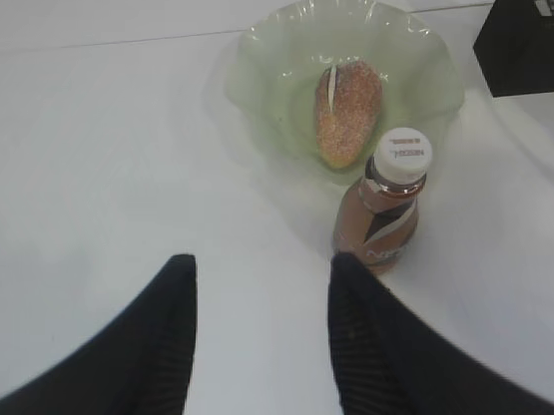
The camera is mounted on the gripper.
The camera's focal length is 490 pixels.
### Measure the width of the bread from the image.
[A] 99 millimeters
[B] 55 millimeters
B

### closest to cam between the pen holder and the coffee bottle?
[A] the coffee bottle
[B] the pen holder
A

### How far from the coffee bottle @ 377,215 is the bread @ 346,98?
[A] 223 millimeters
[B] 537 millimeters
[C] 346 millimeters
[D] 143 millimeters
D

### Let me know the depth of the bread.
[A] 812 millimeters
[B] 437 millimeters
B

